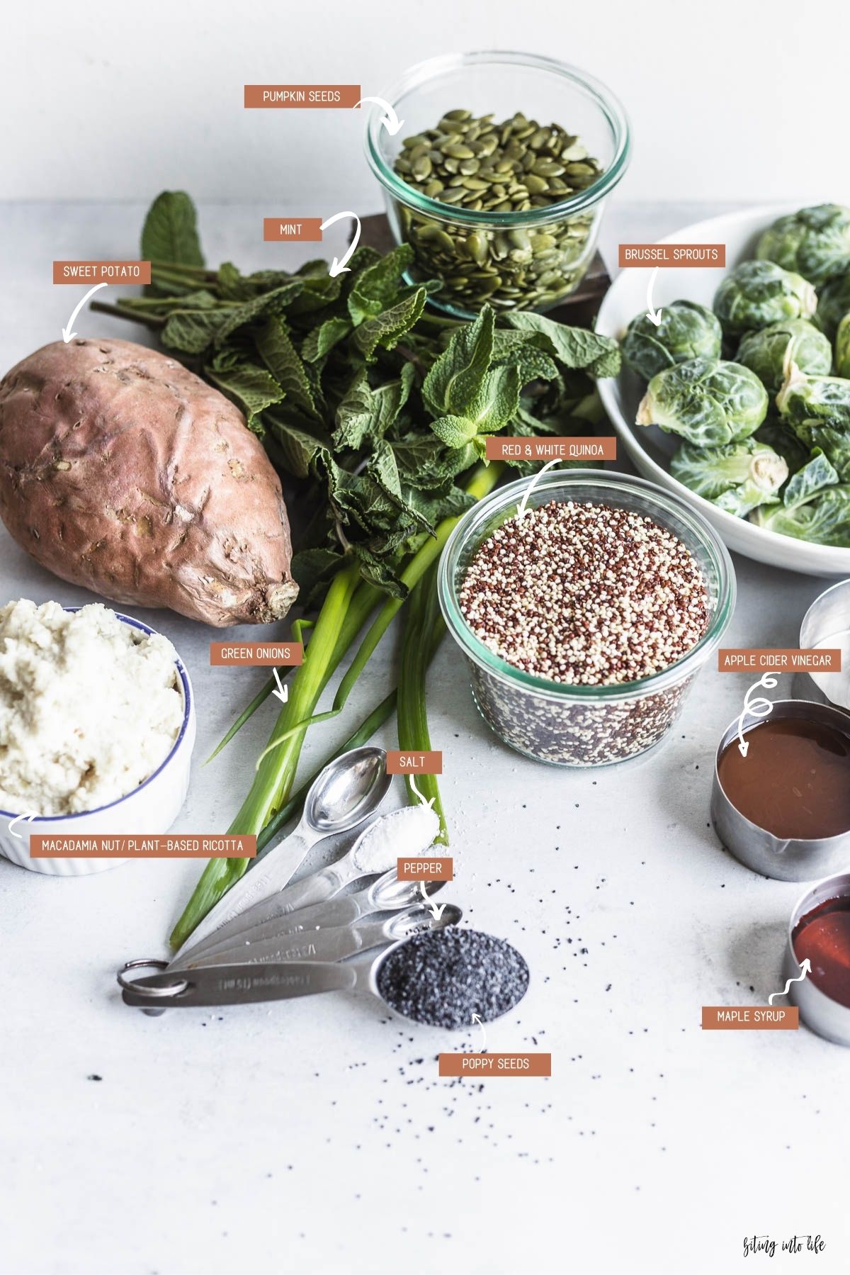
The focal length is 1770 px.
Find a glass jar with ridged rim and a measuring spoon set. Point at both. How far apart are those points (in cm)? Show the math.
Glass jar with ridged rim: at (584, 706), depth: about 60.3 cm
Measuring spoon set: at (307, 908), depth: about 59.6 cm
Difference across the image: about 11.6 cm
Depth difference = 60.3 - 59.6 = 0.7 cm
Distance = sqrt(difference across the image^2 + depth difference^2) = sqrt(11.6^2 + 0.7^2) = 11.6 cm
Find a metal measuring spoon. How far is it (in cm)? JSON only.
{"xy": [250, 981], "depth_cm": 57.5}
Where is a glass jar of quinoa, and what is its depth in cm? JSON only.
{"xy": [585, 612], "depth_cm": 62.2}
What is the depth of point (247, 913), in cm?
59.8
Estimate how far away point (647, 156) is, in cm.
80.6
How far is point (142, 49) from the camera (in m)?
0.757
